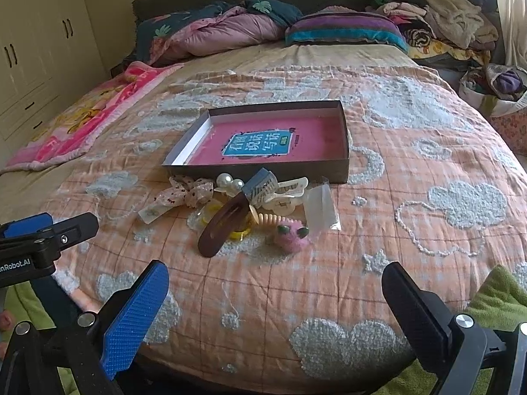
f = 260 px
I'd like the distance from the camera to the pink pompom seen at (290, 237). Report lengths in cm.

29.3 cm.

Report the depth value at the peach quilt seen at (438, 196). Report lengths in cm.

33.0 cm.

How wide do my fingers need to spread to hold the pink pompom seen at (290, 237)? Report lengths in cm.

3.8 cm.

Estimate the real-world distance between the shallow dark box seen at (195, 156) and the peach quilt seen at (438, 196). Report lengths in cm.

43.1 cm.

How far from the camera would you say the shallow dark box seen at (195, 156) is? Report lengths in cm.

49.2 cm.

